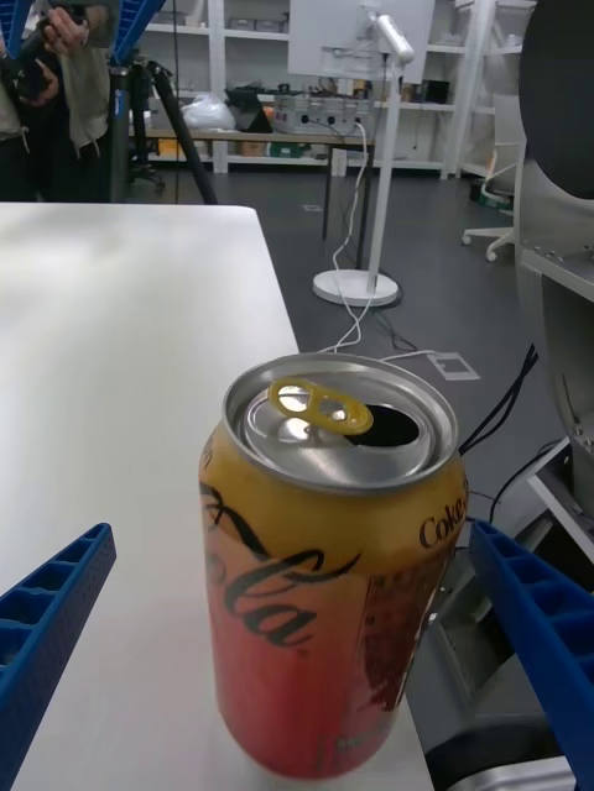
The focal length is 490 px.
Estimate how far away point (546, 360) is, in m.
0.376
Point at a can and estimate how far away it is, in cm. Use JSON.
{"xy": [328, 555], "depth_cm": 9.8}
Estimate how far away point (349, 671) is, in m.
0.118
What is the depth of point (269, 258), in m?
0.635
